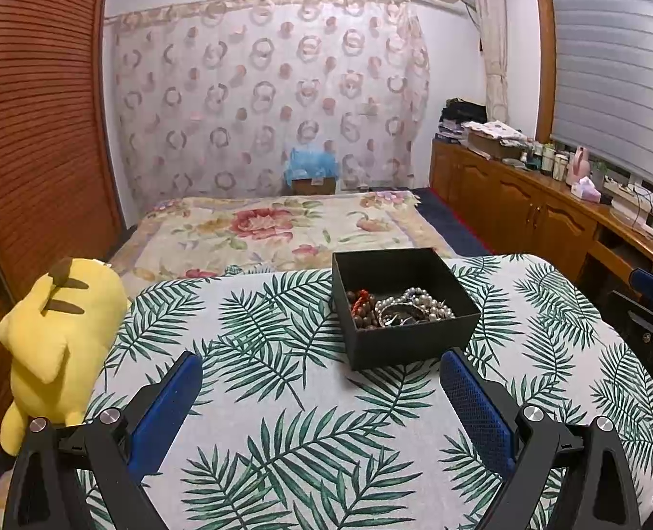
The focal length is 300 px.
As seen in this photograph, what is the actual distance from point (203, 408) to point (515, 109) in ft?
7.859

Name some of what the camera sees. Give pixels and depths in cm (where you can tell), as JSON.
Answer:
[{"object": "wooden cabinet", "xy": [515, 202], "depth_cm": 138.5}, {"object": "yellow plush toy", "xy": [57, 341]}, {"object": "white pearl string", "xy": [424, 304]}, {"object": "floral blanket", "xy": [274, 231], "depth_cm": 115.4}, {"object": "slatted wooden wardrobe", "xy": [33, 134]}, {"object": "black open box", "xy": [412, 344], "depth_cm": 25.8}]

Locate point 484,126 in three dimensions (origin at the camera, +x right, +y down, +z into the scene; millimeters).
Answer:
(1034, -908, 1589)

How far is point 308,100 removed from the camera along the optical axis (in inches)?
73.02

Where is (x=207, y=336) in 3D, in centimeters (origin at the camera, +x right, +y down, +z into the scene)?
(-13.1, 7.8, 30.2)

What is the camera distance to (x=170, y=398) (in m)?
0.079

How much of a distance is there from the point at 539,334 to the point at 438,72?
2284 millimetres

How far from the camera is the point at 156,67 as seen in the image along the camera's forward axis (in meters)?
1.454

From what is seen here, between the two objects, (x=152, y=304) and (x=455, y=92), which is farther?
(x=455, y=92)

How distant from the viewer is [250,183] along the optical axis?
2068 millimetres

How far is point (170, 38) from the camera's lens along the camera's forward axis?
136.6 centimetres

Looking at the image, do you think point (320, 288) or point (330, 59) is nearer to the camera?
point (320, 288)

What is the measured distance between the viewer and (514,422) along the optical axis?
0.063 meters

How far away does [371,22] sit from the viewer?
5.166 feet

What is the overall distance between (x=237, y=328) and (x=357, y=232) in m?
0.895

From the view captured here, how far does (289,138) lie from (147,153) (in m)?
1.056

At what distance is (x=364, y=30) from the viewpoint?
1605 millimetres

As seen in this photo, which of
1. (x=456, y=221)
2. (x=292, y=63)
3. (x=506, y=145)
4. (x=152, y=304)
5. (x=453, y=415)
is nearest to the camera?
(x=453, y=415)
